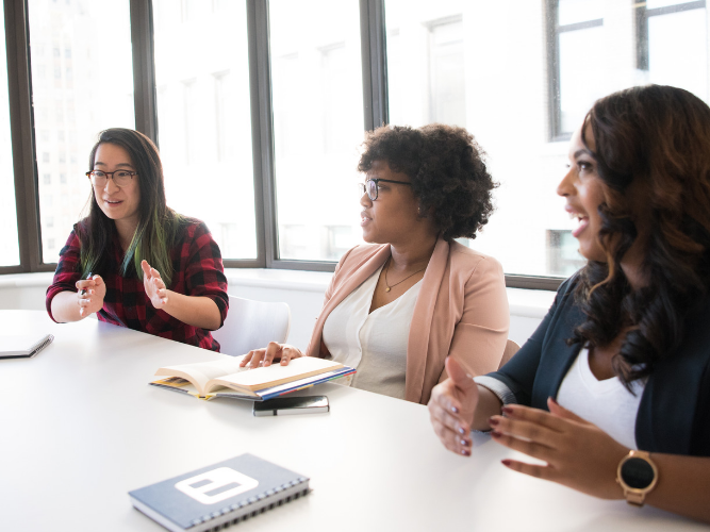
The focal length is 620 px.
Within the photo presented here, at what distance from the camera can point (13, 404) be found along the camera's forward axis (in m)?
1.40

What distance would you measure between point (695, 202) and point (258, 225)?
3482 millimetres

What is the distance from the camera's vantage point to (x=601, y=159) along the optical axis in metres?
1.07

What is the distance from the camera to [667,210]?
101cm

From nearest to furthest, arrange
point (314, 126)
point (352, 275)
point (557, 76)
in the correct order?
point (352, 275), point (557, 76), point (314, 126)

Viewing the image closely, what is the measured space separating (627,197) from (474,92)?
7.79ft

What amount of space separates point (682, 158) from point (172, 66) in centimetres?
407

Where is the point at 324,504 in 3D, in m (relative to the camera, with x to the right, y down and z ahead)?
(-0.04, 0.34, 0.89)

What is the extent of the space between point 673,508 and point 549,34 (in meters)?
2.59

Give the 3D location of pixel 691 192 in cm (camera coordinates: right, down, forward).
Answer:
(54, -12, 101)

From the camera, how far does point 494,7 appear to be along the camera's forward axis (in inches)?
124

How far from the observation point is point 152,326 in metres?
2.34

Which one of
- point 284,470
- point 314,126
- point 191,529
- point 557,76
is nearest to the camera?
point 191,529

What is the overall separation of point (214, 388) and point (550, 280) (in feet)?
6.48

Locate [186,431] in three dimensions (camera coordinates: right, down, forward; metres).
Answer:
(-0.33, 0.32, 1.20)

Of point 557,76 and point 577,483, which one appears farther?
point 557,76

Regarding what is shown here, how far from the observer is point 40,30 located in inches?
167

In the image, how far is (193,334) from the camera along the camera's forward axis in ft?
7.67

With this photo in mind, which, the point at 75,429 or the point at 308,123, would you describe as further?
the point at 308,123

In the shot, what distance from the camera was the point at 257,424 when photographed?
4.07 ft

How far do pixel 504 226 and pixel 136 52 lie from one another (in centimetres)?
283

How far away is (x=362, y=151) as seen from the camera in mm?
2125
